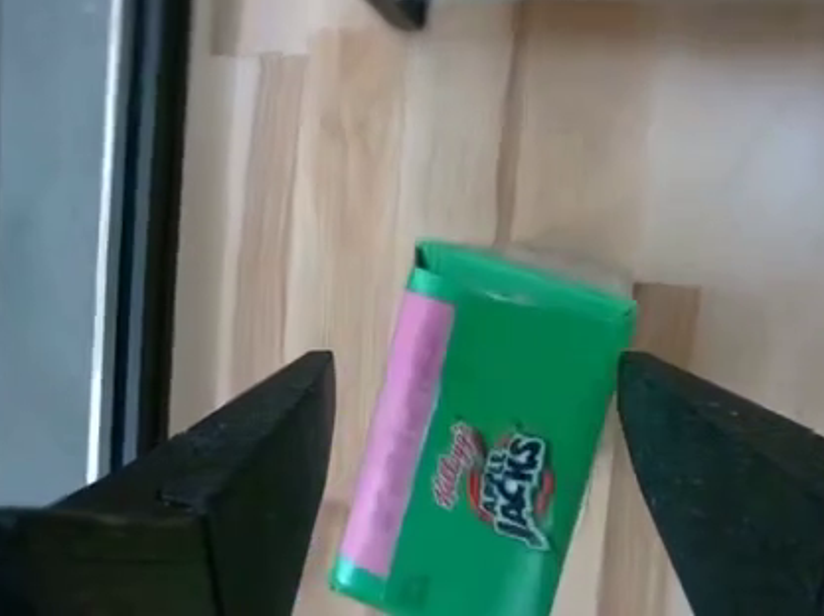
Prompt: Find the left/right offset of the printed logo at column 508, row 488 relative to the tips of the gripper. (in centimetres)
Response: Approximately 0.5 centimeters to the right.

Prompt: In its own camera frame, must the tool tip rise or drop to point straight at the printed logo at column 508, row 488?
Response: Down.

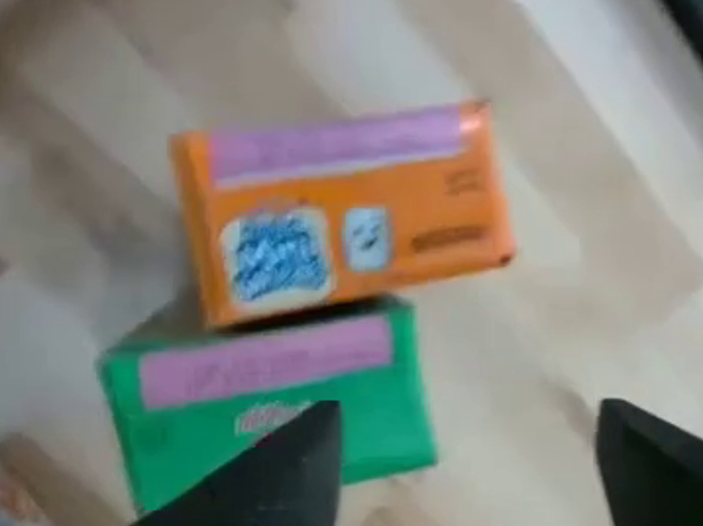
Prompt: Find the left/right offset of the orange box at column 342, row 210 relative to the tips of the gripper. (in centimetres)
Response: Approximately 2.9 centimeters to the left.

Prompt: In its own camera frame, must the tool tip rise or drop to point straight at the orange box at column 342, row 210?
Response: Up.

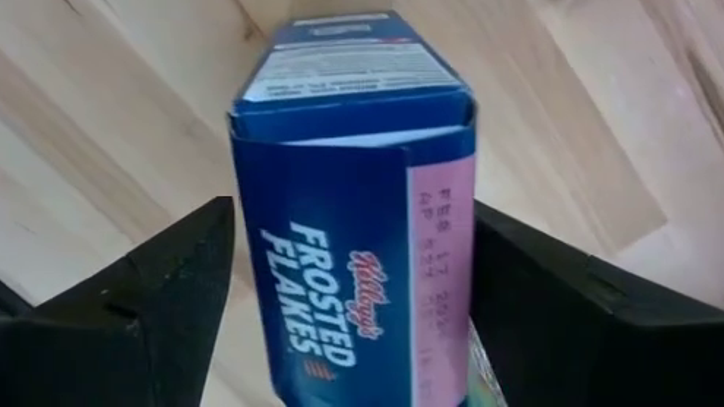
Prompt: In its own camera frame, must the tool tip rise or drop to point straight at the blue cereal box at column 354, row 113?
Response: Up.

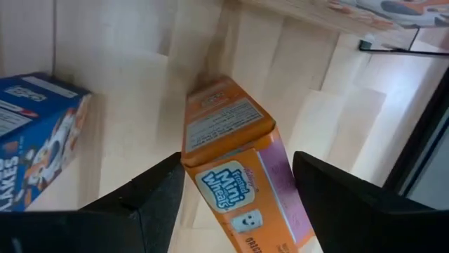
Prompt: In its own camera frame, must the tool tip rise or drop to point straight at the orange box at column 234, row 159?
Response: Up.

